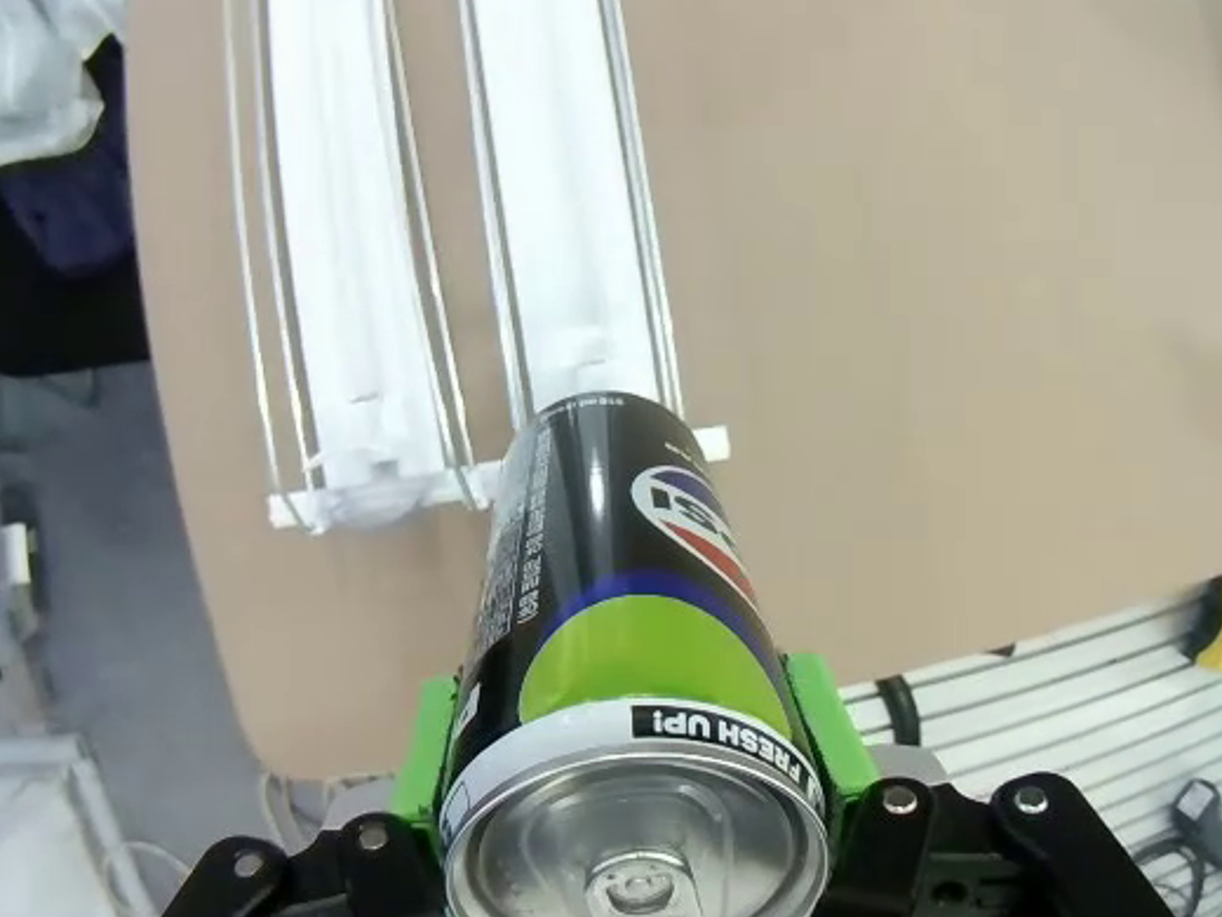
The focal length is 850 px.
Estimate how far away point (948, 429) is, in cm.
45.5
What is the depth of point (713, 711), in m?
0.098
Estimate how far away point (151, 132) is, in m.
0.422
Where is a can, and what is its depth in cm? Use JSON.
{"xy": [633, 828], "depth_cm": 9.6}
